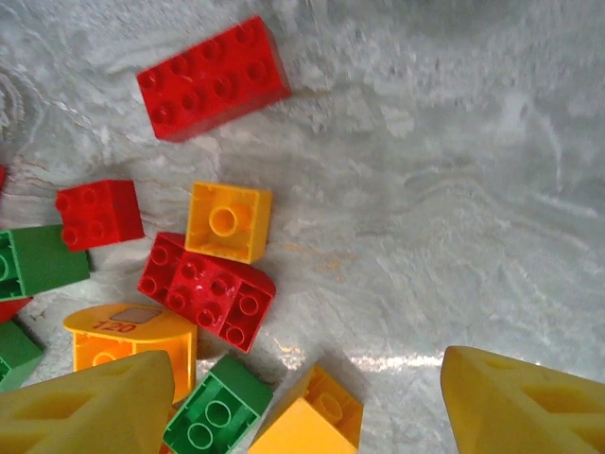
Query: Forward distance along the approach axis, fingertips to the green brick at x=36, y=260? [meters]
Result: The axial distance from the jaws to the green brick at x=36, y=260 is 0.080 m.
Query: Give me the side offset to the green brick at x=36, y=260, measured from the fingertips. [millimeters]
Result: The off-center distance of the green brick at x=36, y=260 from the gripper centerline is 127 mm to the left.
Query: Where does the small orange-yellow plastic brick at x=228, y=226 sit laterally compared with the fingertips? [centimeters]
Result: Relative to the jaws, the side-to-side position of the small orange-yellow plastic brick at x=228, y=226 is 3.5 cm to the left.
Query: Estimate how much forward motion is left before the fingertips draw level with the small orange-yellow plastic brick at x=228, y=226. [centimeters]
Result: The remaining forward travel before the fingers are even with the small orange-yellow plastic brick at x=228, y=226 is 8.1 cm.
